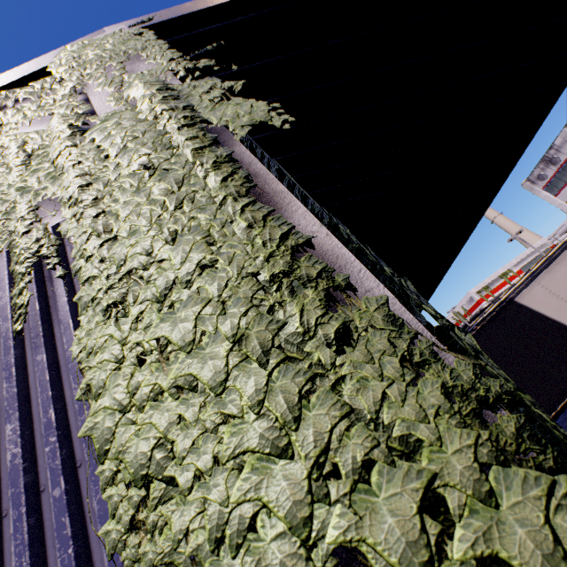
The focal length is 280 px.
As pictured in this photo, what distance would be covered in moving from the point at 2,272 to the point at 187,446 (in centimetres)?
189

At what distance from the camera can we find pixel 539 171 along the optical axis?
38.3 metres

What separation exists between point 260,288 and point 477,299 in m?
72.6

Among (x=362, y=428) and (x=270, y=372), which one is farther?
(x=270, y=372)

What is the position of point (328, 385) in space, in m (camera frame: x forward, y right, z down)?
(0.88, 0.14, 0.32)

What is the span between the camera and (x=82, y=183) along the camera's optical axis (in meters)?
1.93

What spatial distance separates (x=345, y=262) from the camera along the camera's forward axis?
122cm

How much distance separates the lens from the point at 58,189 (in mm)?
2061

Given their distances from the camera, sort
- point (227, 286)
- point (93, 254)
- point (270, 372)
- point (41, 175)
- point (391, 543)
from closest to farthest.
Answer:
1. point (391, 543)
2. point (270, 372)
3. point (227, 286)
4. point (93, 254)
5. point (41, 175)

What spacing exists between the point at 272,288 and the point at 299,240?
0.26 m

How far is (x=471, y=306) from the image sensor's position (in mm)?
63844

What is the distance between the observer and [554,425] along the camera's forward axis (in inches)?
31.5

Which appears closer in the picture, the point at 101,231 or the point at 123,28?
the point at 101,231

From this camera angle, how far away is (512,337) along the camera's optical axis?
864 centimetres

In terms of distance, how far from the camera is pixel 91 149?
2.16 metres

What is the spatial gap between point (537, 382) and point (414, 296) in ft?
32.6

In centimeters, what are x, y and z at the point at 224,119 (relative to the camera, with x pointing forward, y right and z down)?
(181, -38, -105)

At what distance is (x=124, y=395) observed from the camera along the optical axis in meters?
1.14

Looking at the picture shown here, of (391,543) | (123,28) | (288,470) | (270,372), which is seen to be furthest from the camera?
(123,28)

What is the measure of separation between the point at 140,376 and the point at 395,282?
118 centimetres

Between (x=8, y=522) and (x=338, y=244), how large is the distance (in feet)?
5.80

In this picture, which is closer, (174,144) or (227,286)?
(227,286)

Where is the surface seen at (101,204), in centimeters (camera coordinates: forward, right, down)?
(183, -118, -51)
